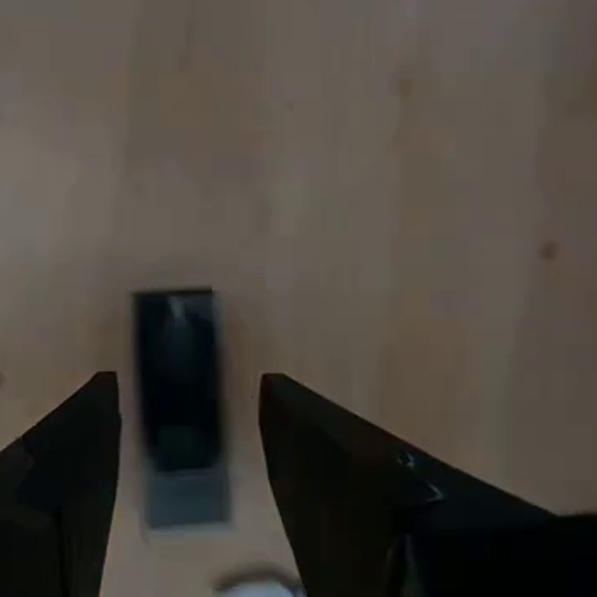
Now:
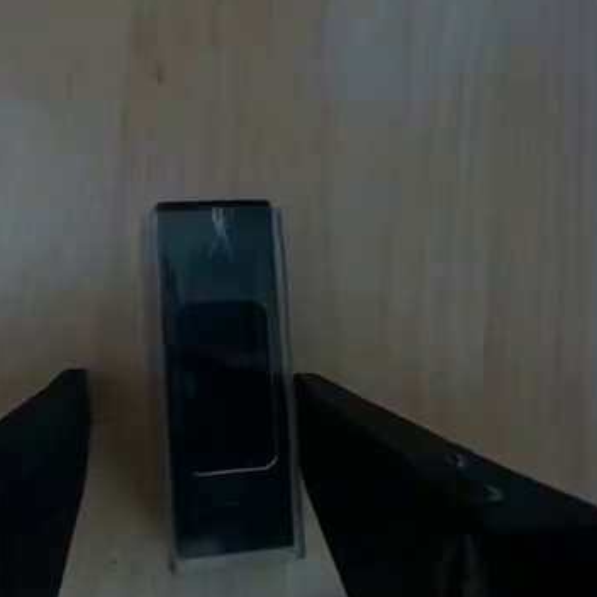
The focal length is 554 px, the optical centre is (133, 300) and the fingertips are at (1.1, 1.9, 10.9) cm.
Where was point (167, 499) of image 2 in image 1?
[142, 490]
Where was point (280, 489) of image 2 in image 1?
[217, 484]
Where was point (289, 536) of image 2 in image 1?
[223, 516]
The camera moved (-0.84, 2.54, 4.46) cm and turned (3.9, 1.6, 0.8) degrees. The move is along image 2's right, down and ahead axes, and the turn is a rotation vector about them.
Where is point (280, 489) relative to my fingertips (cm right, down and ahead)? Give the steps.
Same point in image 1: (217, 484)
Lens distortion: small
Corrected for the turn = (217, 484) rotated by (-3.9, -1.6, -0.8) degrees = (206, 525)
Shift in x = 206 − 280 = -74 px
Pixels from centre = 206 − 133 = 73 px
Depth = (focal length × move right − pixels from centre × move ahead) / shift = (554 × (-0.84) − 73 × 4.46) / (-74) = (-465.36 − 325.58) / (-74) = -790.94 / (-74) = 10.7 cm
Right of the camera = (x − centre x) × depth / focal length = (280 − 133) × 10.7 / 554 = 2.8 cm
Down from the camera = (y − centre y) × depth / focal length = (489 − 300) × 10.7 / 554 = 3.7 cm
Offset = (right, down, depth) − fingertips = (2.8, 3.7, 10.7) − (1.1, 1.9, 10.9) = (1.7, 1.8, -0.2) cm
Between the fingers? maybe
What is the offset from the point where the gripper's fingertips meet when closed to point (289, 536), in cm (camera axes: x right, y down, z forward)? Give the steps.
Same point in image 1: (223, 516)
Lens distortion: small
Corrected for the turn = (223, 516) rotated by (-3.9, -1.6, -0.8) degrees = (213, 558)
Shift in x = 213 − 289 = -76 px
Pixels from centre = 213 − 133 = 80 px
Depth = (focal length × move right − pixels from centre × move ahead) / shift = (554 × (-0.84) − 80 × 4.46) / (-76) = (-465.36 − 356.8) / (-76) = -822.16 / (-76) = 10.8 cm
Right of the camera = (x − centre x) × depth / focal length = (289 − 133) × 10.8 / 554 = 3.0 cm
Down from the camera = (y − centre y) × depth / focal length = (536 − 300) × 10.8 / 554 = 4.6 cm
Offset = (right, down, depth) − fingertips = (3.0, 4.6, 10.8) − (1.1, 1.9, 10.9) = (1.9, 2.7, -0.1) cm
Between the fingers? no
